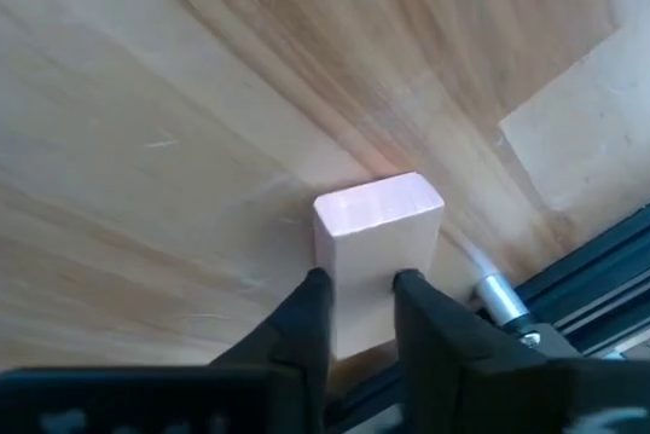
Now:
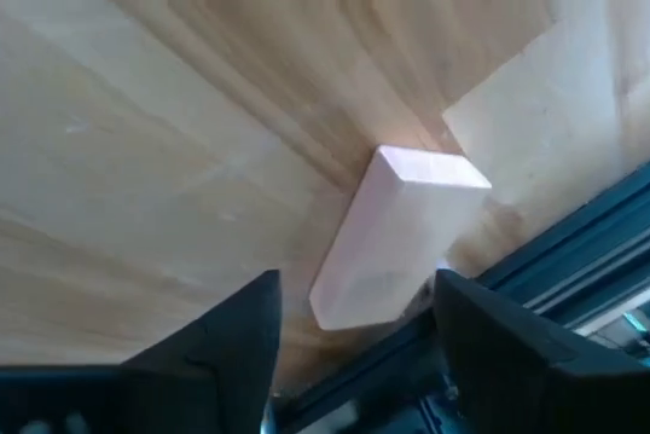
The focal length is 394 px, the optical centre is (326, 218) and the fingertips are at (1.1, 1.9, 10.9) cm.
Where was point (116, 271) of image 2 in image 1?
[192, 275]
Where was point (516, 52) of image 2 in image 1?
[575, 60]
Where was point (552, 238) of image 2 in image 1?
[604, 244]
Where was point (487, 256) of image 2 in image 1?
[537, 261]
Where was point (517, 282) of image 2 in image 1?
[565, 289]
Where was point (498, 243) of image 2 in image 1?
[548, 248]
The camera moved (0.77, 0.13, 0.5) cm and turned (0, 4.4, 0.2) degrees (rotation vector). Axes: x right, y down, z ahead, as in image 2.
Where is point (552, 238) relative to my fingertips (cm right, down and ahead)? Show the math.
In image 1: (604, 244)
Lens distortion: small
Corrected for the turn = (604, 244) rotated by (0, -4.4, -0.2) degrees = (561, 242)
Shift in x = 561 − 552 = 9 px, too small to triangulate
Depth ≈ 15.7 cm
Right of the camera = (x − centre x) × depth / focal length = (552 − 326) × 15.7 / 394 = 9.0 cm
Down from the camera = (y − centre y) × depth / focal length = (238 − 218) × 15.7 / 394 = 0.8 cm
Offset = (right, down, depth) − fingertips = (9.0, 0.8, 15.7) − (1.1, 1.9, 10.9) = (7.9, -1.1, 4.8) cm
Would closing now pinch that exact spot? no
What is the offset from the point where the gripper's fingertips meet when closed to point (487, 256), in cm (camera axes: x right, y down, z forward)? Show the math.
In image 1: (537, 261)
Lens distortion: small
Corrected for the turn = (537, 261) rotated by (0, -4.4, -0.2) degrees = (500, 259)
Shift in x = 500 − 487 = 13 px
Pixels from centre = 500 − 326 = 174 px
Depth = (focal length × move right − pixels from centre × move ahead) / shift = (394 × 0.77 − 174 × 0.5) / 13 = (303.38 − 87) / 13 = 216.38 / 13 = 16.6 cm
Right of the camera = (x − centre x) × depth / focal length = (487 − 326) × 16.6 / 394 = 6.8 cm
Down from the camera = (y − centre y) × depth / focal length = (256 − 218) × 16.6 / 394 = 1.6 cm
Offset = (right, down, depth) − fingertips = (6.8, 1.6, 16.6) − (1.1, 1.9, 10.9) = (5.7, -0.3, 5.7) cm
Would closing now pinch that exact spot? no
